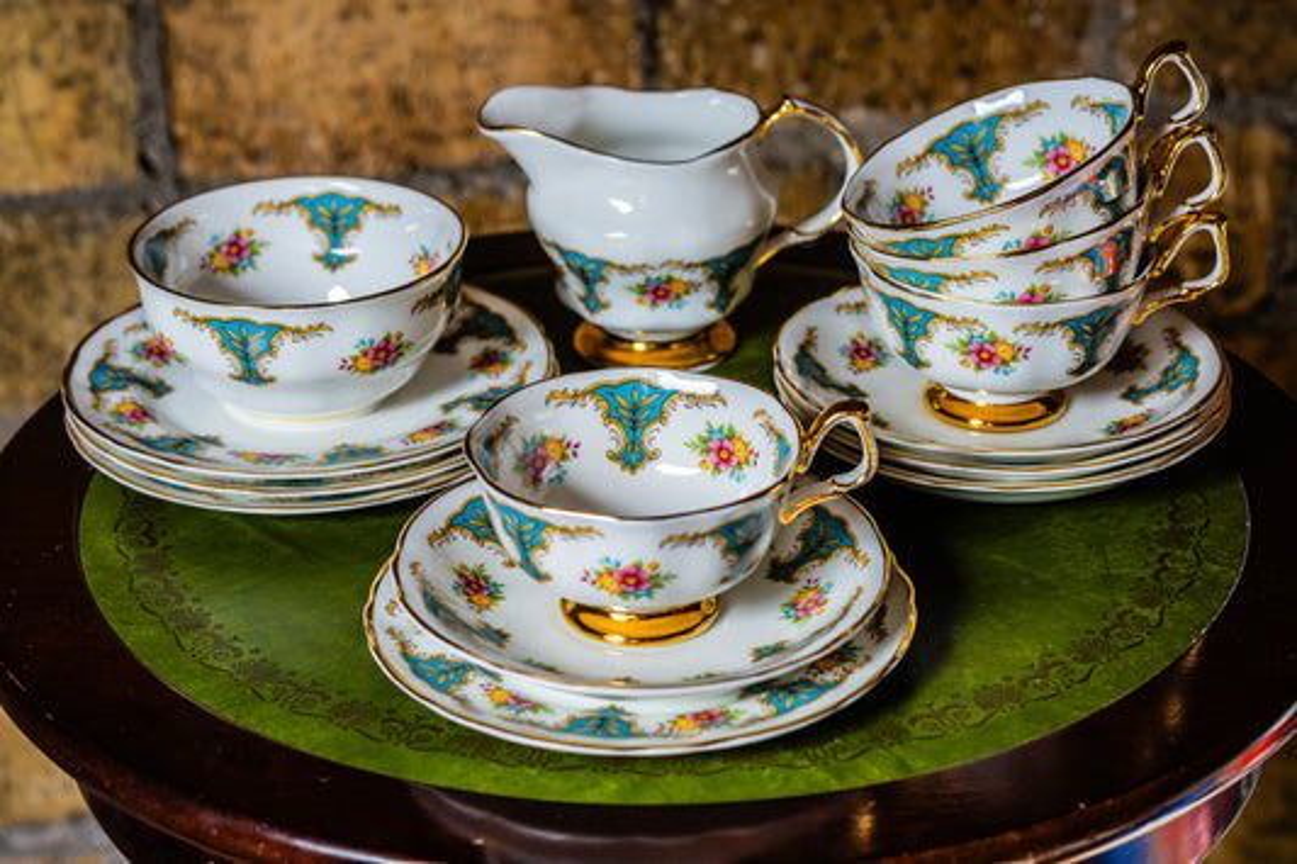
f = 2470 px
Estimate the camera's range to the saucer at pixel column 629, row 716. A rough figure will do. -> Roughly 0.69 meters.
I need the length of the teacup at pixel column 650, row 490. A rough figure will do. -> Roughly 0.12 meters.
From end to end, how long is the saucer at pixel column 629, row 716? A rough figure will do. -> Roughly 0.14 meters.
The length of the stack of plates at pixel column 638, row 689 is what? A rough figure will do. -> Roughly 0.16 meters.
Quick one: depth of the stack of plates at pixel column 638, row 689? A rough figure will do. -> Roughly 0.68 meters.
